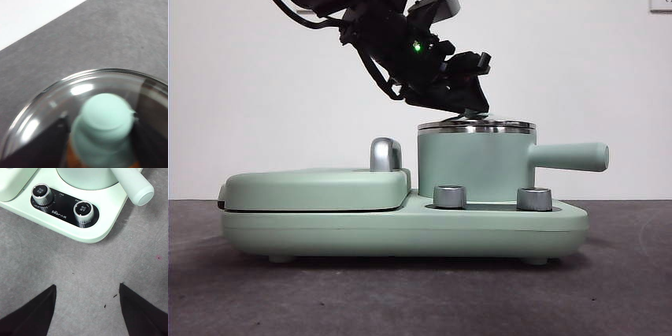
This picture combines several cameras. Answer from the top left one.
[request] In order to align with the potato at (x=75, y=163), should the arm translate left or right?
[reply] Left.
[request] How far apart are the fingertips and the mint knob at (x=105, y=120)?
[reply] 3.0 centimetres.
